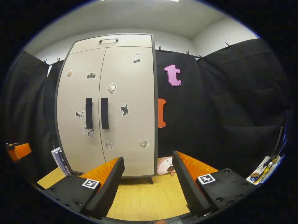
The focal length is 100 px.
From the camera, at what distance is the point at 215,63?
81.3 centimetres

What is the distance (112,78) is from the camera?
0.421 m

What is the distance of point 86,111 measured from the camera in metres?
0.377

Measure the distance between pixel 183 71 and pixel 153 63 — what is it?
0.746 metres

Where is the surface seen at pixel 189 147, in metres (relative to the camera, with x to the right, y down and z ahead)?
(0.492, 0.488, 1.063)

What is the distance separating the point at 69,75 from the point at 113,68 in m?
0.269

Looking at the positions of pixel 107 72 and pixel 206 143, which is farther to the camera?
pixel 206 143

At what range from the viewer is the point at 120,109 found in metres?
0.431

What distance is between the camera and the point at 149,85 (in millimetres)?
450

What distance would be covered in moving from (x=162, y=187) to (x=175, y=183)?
108mm

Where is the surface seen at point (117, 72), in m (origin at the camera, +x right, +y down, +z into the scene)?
(-0.147, -0.212, 0.425)

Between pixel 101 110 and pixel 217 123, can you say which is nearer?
pixel 101 110

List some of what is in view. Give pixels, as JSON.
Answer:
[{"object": "wooden tabletop", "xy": [144, 199]}]

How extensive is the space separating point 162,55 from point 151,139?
1.080m

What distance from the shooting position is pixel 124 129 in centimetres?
43.8

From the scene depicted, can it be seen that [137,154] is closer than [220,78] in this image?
Yes

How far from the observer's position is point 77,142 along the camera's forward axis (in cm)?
39.7

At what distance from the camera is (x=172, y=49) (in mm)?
1145
